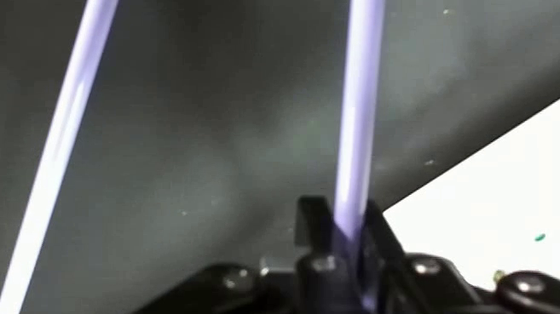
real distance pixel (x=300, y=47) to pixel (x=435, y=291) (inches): 4
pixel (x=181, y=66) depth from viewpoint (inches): 8
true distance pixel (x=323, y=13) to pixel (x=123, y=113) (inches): 3
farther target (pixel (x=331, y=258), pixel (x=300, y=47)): pixel (x=300, y=47)
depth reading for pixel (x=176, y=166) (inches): 9
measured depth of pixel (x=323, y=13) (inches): 8
